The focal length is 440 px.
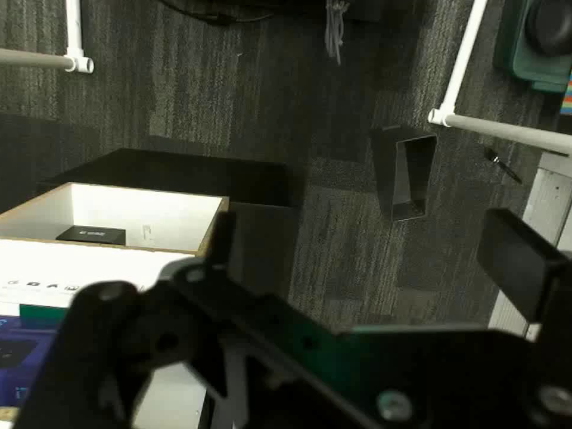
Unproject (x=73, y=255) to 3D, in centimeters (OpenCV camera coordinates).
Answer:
(-24.9, 4.9, 51.9)

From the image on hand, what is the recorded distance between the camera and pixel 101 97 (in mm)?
1171

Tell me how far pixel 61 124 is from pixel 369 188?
856mm

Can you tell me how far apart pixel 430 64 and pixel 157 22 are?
71.8 cm

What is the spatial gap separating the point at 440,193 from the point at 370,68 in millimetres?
406

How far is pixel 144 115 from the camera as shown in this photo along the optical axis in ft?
3.881

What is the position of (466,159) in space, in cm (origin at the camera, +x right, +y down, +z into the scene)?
(51.1, -15.4, 122.5)

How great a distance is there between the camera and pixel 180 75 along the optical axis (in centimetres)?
116.0

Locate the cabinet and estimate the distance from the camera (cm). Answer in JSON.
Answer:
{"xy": [145, 211], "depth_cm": 79.7}

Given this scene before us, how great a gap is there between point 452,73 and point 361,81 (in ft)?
0.789

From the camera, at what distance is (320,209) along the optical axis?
1.255 metres

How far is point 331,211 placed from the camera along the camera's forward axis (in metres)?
1.258

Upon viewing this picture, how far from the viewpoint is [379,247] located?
1286 mm

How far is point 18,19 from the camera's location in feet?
3.587

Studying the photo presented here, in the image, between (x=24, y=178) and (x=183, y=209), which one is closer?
(x=183, y=209)

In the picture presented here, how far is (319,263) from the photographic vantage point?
51.09 inches
